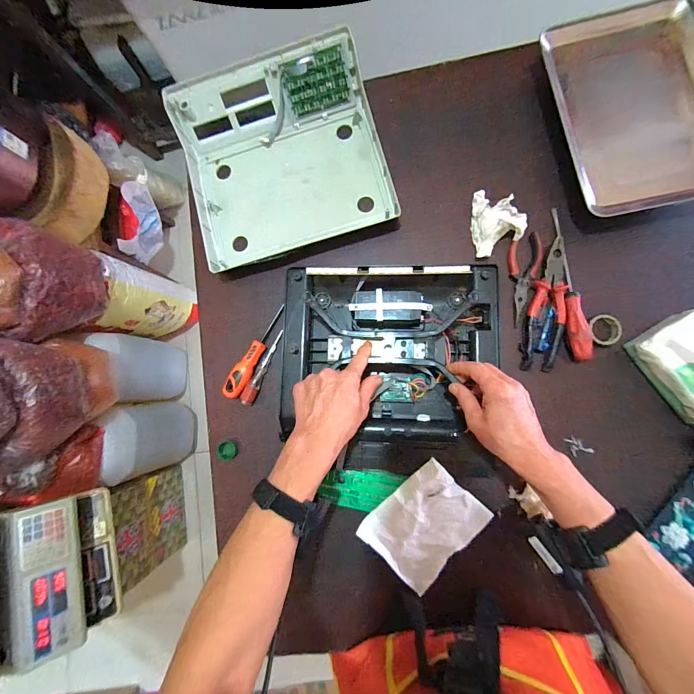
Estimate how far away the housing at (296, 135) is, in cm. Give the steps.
Edges: (254, 58), (306, 246)
Actual span across the line of sight ≈ 34.1 cm
Apparent span = √((306 - 254)² + (246 - 58)²) = 195 px
Focal length ≈ 340 px
Depth = focal length × actual span / apparent span = 340 × 34.1 / 195 = 59.5 cm
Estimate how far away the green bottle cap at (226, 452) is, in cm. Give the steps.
Edges: (216, 451), (238, 451)
Actual span across the line of sight ≈ 3.7 cm
Apparent span = 238 - 216 = 22 px
Depth = focal length × actual span / apparent span = 340 × 3.7 / 22 = 57.2 cm
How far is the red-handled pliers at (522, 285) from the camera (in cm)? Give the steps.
Edges: (519, 239), (519, 326)
Actual span across the line of sight ≈ 14.2 cm
Apparent span = 326 - 239 = 87 px
Depth = focal length × actual span / apparent span = 340 × 14.2 / 87 = 55.5 cm
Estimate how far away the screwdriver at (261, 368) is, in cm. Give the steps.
Edges: (282, 329), (244, 405)
Actual span across the line of sight ≈ 14.6 cm
Apparent span = √((282 - 244)² + (405 - 329)²) = 85 px
Depth = focal length × actual span / apparent span = 340 × 14.6 / 85 = 58.4 cm
